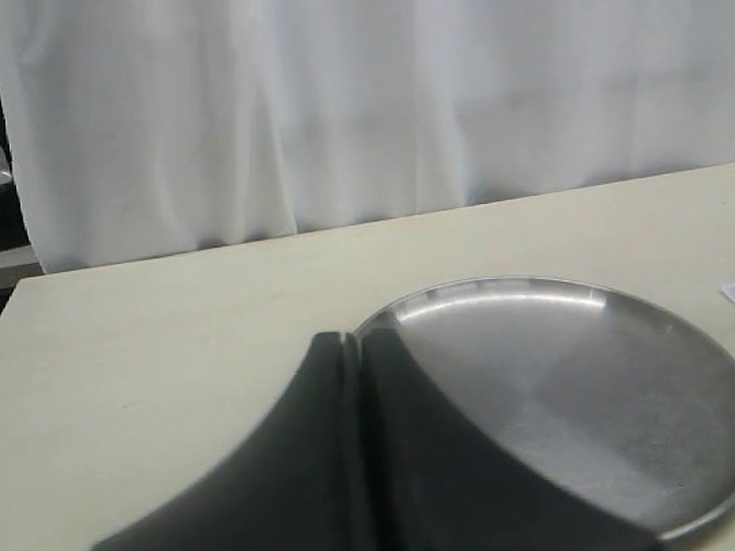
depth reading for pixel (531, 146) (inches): 28.1
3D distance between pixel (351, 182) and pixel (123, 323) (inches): 10.4
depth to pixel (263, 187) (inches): 26.1
